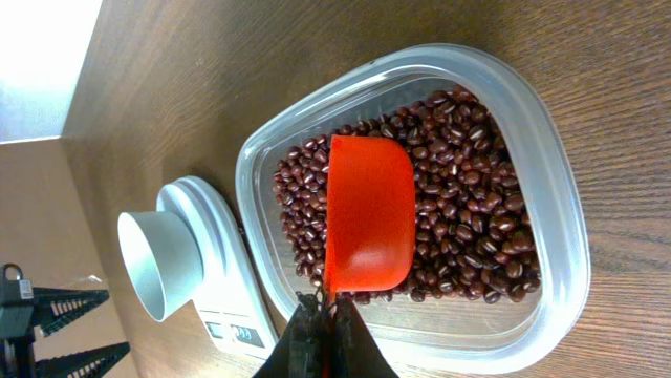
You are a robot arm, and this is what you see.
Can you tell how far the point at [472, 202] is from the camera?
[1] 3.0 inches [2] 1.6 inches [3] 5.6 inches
3
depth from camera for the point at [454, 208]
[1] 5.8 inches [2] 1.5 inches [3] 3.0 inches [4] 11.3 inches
1
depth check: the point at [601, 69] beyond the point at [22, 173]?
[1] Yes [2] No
2
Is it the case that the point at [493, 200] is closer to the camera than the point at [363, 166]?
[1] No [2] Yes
1
